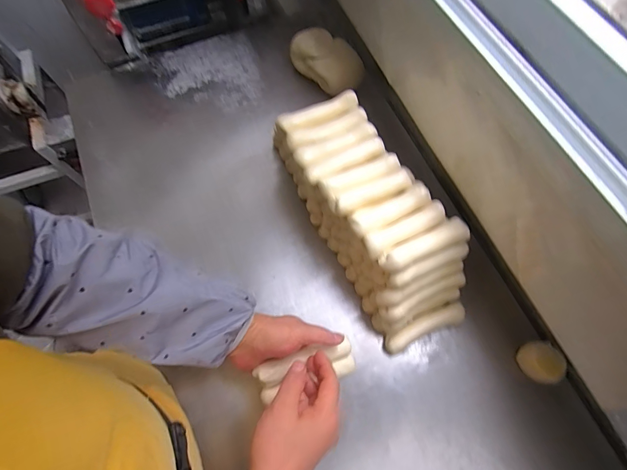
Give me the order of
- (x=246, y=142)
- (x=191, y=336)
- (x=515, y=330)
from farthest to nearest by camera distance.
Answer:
(x=246, y=142) > (x=515, y=330) > (x=191, y=336)

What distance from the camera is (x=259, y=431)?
1.104 feet

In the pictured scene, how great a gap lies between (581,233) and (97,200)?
0.787 metres

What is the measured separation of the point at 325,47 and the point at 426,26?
0.260 metres

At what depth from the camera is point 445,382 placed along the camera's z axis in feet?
1.700

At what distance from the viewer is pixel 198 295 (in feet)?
1.185

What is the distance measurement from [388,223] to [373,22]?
319 millimetres

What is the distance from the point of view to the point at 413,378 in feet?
1.695

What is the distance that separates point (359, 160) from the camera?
0.503m

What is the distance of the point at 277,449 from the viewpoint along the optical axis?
328 millimetres

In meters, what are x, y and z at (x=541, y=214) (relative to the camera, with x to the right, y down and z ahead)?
(0.335, -0.030, 0.510)

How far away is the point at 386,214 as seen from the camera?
476 mm

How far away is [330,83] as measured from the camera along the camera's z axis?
0.706 m

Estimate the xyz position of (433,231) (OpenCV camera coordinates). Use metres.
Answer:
(0.162, -0.005, 0.466)

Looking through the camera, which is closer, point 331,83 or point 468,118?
point 468,118

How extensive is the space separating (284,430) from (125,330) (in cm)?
18.8

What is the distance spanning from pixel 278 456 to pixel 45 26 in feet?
4.129

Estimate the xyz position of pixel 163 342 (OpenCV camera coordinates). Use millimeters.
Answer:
(-155, 111, 359)

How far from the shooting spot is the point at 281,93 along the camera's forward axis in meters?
0.720

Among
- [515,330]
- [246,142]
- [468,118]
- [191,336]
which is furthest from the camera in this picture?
[246,142]

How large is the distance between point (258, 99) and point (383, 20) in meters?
0.298

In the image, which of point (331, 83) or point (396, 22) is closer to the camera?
point (396, 22)

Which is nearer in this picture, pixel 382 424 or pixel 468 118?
pixel 468 118
